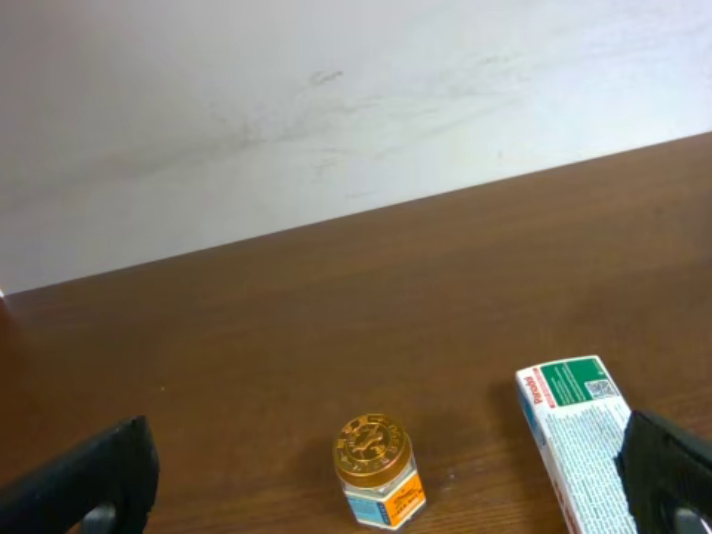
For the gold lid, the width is four centimetres.
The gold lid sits twenty-four centimetres from the camera.
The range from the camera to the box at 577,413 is twenty-six centimetres.
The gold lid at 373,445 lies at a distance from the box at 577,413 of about eleven centimetres.
